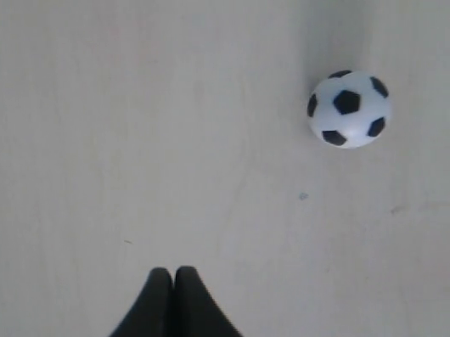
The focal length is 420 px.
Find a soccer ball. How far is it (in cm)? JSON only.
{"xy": [349, 109], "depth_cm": 18.0}
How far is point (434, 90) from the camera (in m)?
0.216
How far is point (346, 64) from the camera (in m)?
0.210
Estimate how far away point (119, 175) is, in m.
0.209
